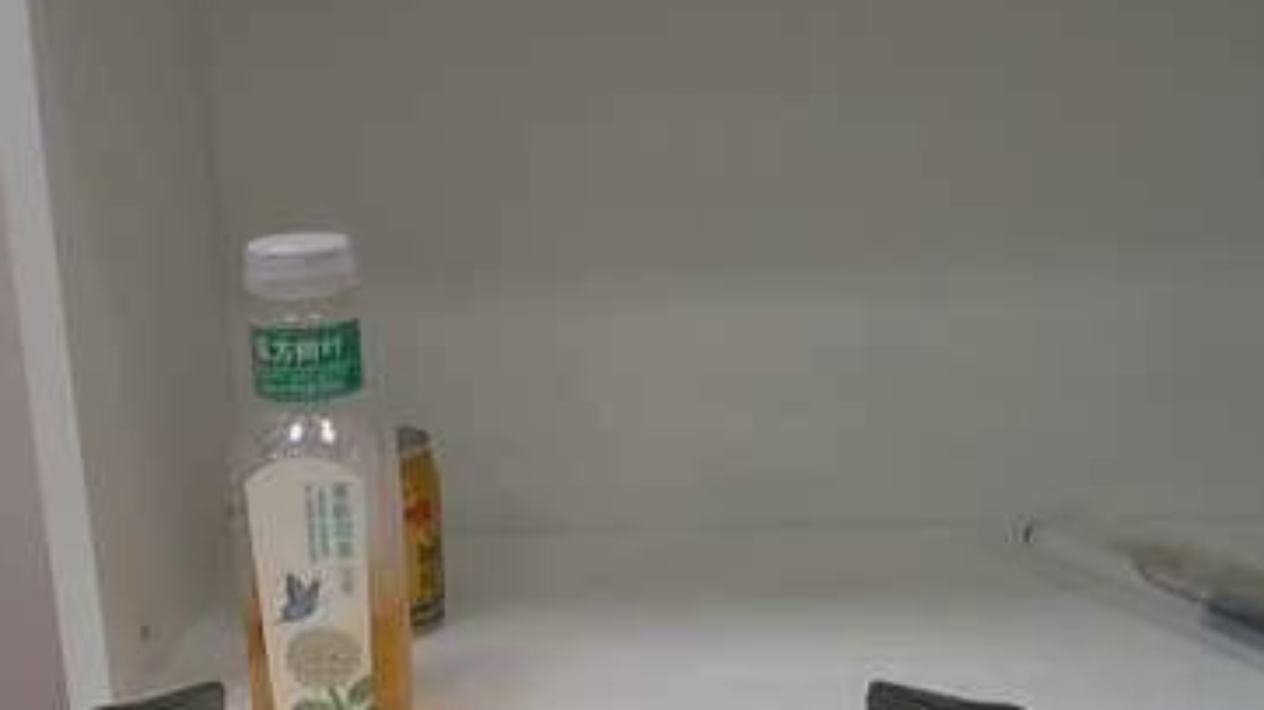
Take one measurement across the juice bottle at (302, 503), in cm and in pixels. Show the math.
Actual span ~ 5.8 cm
Opposite edges: (240, 508), (397, 496)
Span in pixels = sqrt((397 - 240)**2 + (508 - 496)**2) = 157 px
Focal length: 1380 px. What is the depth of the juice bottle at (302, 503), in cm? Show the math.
Depth = focal length * actual span / span in pixels = 1380 * 5.8 / 157 = 51.0 cm
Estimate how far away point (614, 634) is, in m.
0.645
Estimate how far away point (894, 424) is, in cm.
75.1
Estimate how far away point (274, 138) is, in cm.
73.1
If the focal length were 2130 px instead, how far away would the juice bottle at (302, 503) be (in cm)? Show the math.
Depth = focal length * actual span / span in pixels = 2130 * 5.8 / 157 = 78.7 cm
